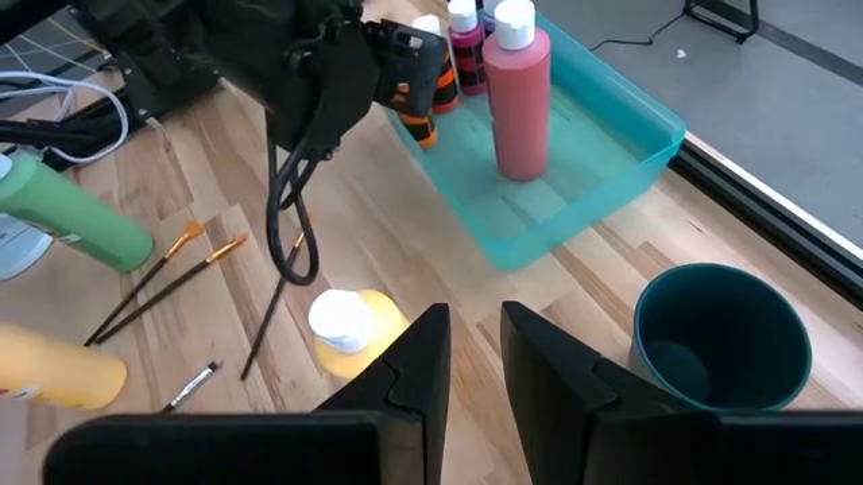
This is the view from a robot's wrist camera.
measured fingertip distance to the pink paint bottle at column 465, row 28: 15.2 inches
